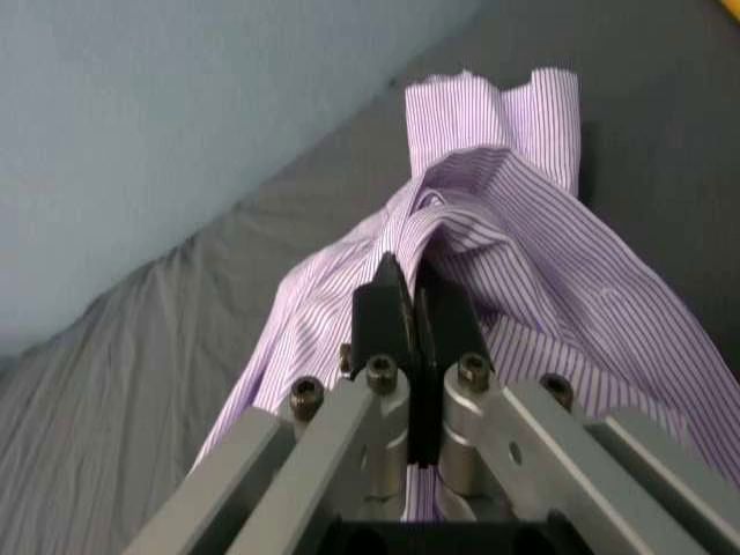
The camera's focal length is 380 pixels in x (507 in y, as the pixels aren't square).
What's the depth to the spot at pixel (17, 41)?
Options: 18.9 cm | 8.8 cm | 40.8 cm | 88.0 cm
40.8 cm
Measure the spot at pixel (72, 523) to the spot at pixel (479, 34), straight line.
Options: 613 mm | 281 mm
613 mm
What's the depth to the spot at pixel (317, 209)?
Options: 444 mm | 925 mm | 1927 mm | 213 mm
444 mm
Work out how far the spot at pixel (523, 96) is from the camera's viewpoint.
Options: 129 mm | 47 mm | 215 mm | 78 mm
215 mm
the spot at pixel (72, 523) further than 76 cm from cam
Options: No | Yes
No
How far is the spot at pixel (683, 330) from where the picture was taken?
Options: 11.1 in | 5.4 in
5.4 in
